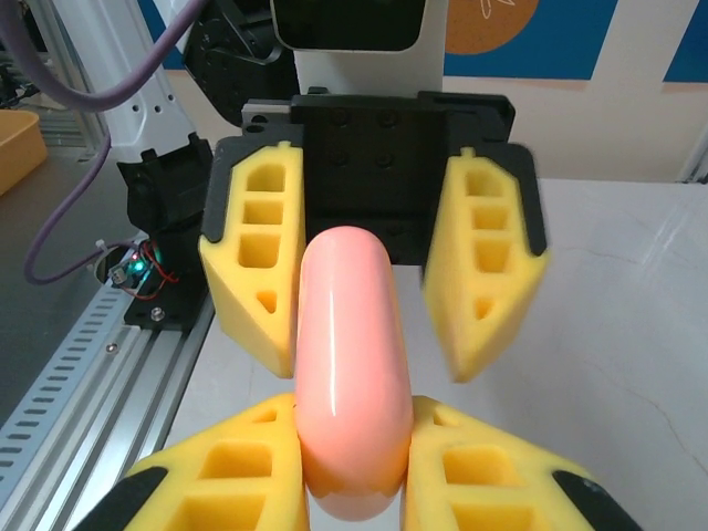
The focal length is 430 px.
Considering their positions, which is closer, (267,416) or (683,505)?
(267,416)

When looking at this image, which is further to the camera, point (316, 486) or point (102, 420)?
point (102, 420)

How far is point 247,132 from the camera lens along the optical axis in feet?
0.49

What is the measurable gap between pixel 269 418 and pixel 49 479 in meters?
0.34

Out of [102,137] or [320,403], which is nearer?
[320,403]

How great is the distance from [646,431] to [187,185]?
44.9cm

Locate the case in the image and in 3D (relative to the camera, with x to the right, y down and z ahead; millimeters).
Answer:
(345, 354), at (-1, 16, 76)

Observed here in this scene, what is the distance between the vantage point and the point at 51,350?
0.41 m

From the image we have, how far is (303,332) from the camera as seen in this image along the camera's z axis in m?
0.08

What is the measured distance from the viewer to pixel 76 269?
49.4 centimetres

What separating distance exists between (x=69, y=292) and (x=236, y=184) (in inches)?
17.41

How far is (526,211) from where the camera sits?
0.12m

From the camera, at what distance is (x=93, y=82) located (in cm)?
35.3

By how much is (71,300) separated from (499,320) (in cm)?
48.6

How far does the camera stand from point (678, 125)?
2.270ft

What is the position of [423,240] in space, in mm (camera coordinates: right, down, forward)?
(29, -9, 175)

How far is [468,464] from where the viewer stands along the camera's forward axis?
69mm

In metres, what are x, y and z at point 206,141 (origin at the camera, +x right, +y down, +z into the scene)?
(-0.136, -0.116, 0.408)
